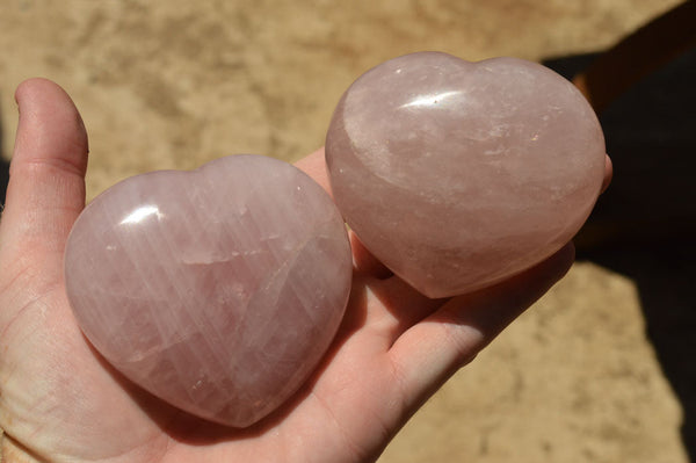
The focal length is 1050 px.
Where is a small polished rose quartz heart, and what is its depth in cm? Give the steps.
Position in the image: (211, 283)
Edge pixels: (65, 276), (348, 288)
Apparent span = sqrt((348 - 65)^2 + (288 - 276)^2) = 283 px
True span: about 7.5 cm
Depth = focal length * true span / apparent span = 1050 * 7.5 / 283 = 27.8 cm
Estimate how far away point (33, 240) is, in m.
0.29
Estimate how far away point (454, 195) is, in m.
0.28
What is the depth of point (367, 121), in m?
0.29
